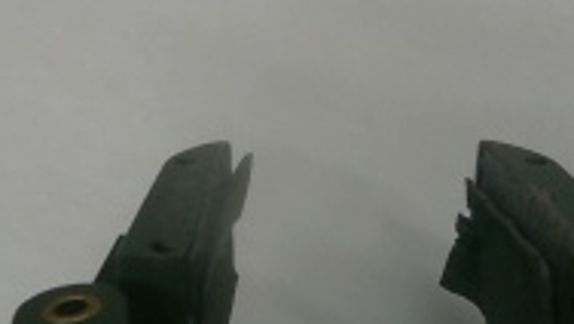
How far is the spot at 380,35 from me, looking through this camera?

Approximately 0.147 meters.

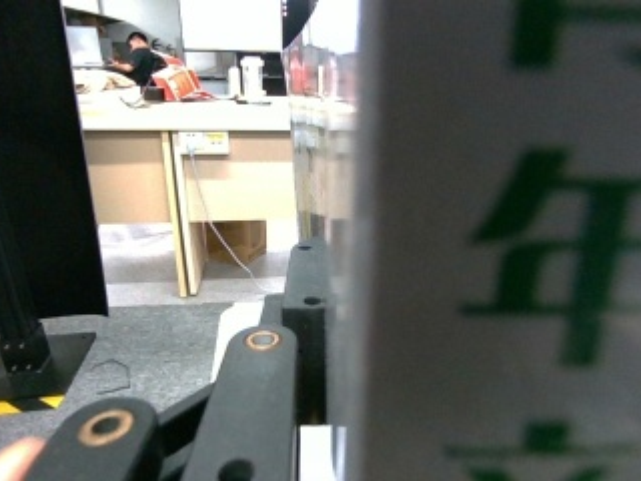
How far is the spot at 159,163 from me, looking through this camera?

Approximately 1.578 meters.

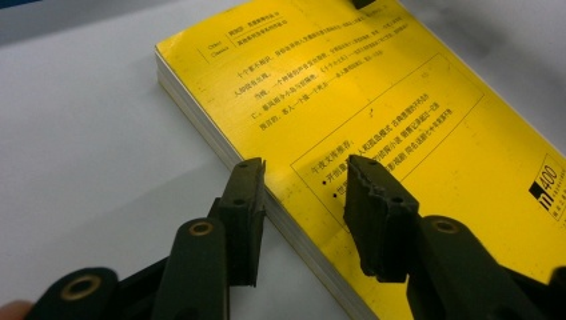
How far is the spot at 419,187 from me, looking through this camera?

Approximately 0.124 meters.

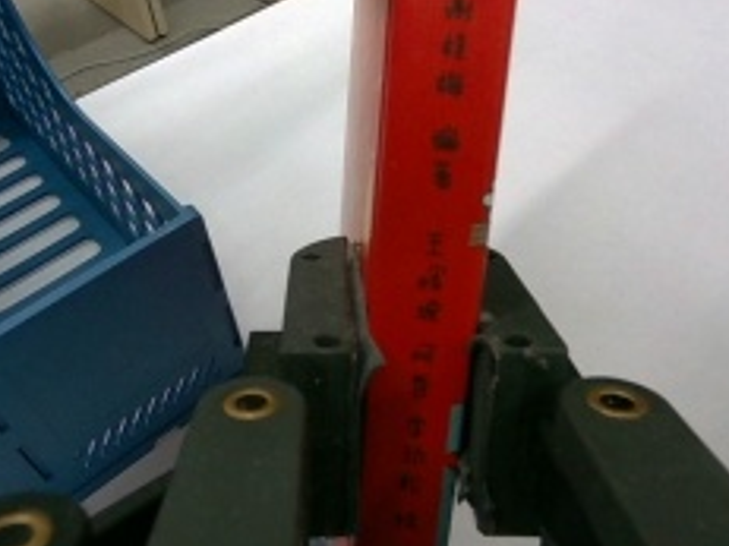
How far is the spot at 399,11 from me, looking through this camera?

Approximately 0.071 meters.

